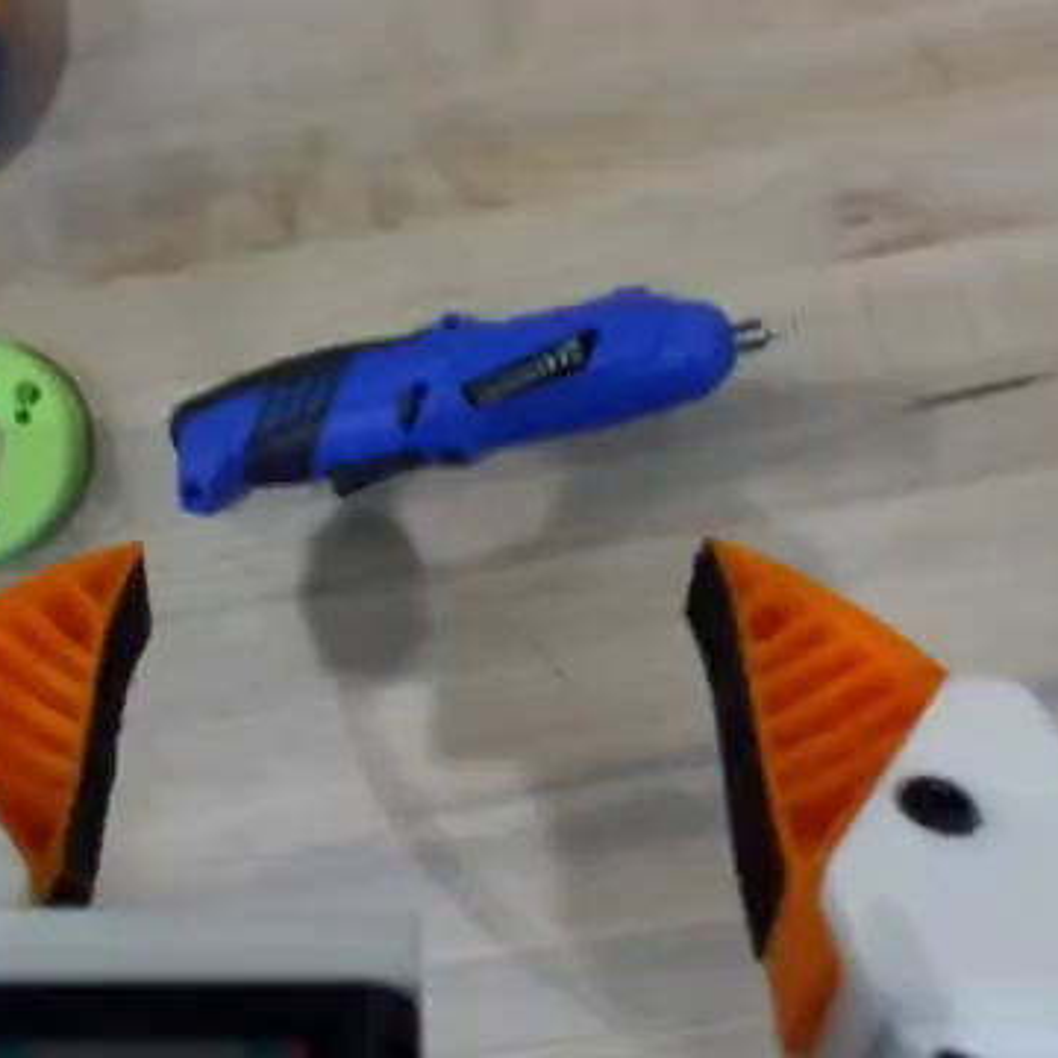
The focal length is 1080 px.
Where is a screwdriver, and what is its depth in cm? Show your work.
Pixel: (456, 395)
Endpoints: (177, 463), (726, 320)
Span in pixels = sqrt((726 - 177)^2 + (463 - 320)^2) = 567 px
Real span ≈ 19.7 cm
Distance from the camera = focal length * real span / span in pixels = 1080 * 19.7 / 567 = 37.5 cm
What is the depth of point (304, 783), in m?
0.413
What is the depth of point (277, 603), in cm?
41.5
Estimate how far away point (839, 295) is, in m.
0.406
